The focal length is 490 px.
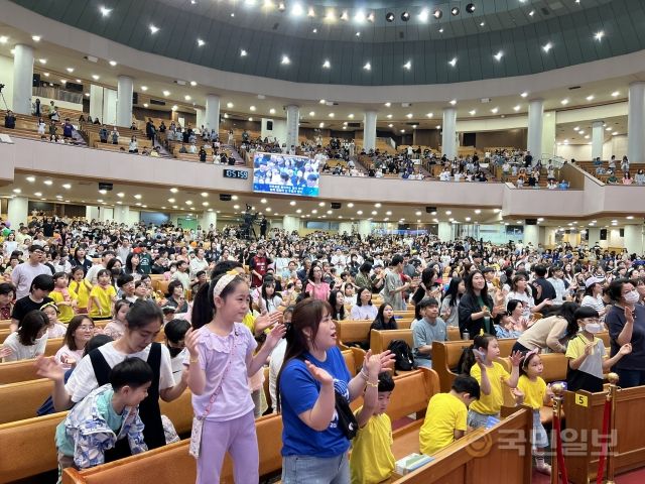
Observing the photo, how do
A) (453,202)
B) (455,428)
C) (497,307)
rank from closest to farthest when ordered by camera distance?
1. (455,428)
2. (497,307)
3. (453,202)

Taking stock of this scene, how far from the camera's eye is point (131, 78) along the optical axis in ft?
89.0

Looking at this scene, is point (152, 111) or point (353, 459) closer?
point (353, 459)

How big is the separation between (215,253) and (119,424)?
15237mm

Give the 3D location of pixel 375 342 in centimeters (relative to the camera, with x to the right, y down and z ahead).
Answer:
(70, 133, 642)

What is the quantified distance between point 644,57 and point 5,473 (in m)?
28.3

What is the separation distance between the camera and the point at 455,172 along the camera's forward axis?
27.3 meters

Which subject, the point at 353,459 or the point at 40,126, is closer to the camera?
the point at 353,459

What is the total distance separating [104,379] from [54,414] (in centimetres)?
92

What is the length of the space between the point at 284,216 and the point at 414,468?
29.8 metres

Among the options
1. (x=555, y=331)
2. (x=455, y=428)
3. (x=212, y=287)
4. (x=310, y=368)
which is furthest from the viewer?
(x=555, y=331)

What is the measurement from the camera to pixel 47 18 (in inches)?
874

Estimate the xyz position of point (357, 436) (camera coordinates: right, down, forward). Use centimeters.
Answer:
(21, 114, 287)

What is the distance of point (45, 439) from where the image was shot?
10.1 ft

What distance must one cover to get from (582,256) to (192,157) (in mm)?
18556

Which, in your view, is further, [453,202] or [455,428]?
[453,202]

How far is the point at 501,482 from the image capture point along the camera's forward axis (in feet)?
10.5

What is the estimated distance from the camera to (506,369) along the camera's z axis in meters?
4.75

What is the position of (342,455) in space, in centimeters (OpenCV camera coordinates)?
(9, 97, 222)

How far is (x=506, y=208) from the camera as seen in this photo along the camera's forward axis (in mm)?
25750

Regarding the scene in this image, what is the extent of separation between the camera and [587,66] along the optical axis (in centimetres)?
2534

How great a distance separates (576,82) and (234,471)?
28.7 metres

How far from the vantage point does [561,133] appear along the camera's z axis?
34.1m
